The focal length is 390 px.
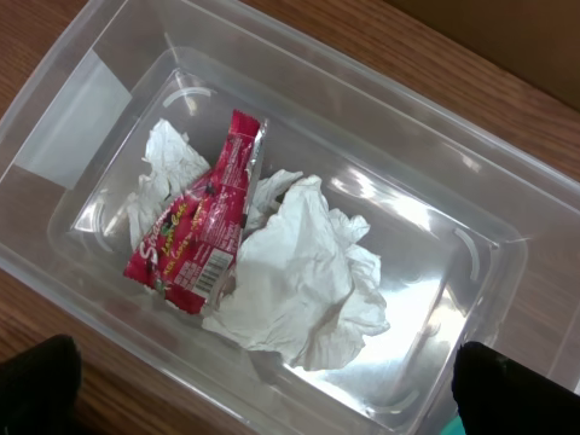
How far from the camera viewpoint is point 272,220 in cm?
25.8

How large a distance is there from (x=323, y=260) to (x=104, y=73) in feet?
0.603

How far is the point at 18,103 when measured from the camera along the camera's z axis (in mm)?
198

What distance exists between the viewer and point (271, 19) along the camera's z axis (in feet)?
0.708

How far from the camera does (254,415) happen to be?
0.231 metres

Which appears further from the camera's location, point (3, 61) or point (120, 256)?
point (3, 61)

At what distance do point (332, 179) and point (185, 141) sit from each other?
114 millimetres

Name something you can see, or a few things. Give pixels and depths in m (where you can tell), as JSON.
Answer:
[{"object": "clear tub", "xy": [557, 242]}, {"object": "red snack wrapper", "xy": [197, 224], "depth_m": 0.264}, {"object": "crumpled napkin", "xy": [299, 278], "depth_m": 0.266}]

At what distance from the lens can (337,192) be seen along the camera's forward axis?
304mm

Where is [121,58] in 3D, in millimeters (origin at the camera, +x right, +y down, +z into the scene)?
(-109, -103, 248)

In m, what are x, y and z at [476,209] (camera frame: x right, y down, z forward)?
(0.135, -0.006, 0.291)

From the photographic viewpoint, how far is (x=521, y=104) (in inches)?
12.97

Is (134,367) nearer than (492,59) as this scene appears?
Yes

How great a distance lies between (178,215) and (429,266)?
18.8 centimetres

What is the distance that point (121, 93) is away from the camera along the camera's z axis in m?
0.266

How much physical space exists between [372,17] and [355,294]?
233mm

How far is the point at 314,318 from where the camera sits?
0.892 feet
